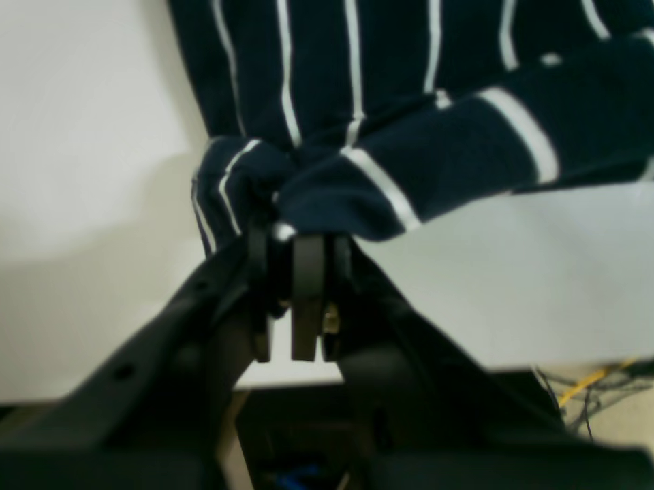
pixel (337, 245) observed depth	9.7 cm
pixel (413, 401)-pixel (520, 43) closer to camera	Pixel (413, 401)
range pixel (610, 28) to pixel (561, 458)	16.4 cm
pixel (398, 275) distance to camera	18.2 cm
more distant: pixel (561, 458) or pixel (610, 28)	Pixel (610, 28)
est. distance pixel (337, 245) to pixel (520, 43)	11.7 cm
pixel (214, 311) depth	7.7 cm
